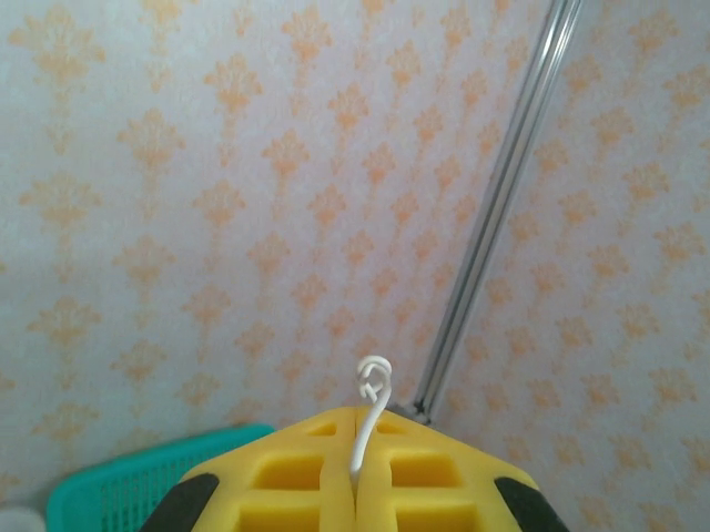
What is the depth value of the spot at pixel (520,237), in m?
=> About 0.743 m from the camera.
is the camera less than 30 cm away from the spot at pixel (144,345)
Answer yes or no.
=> no
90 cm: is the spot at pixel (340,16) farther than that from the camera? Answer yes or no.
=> no
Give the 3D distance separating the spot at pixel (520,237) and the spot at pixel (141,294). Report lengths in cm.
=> Close to 59.1 cm.
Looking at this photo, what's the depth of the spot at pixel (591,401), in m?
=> Maybe 0.672 m.
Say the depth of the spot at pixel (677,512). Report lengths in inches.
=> Roughly 23.4 in from the viewpoint.
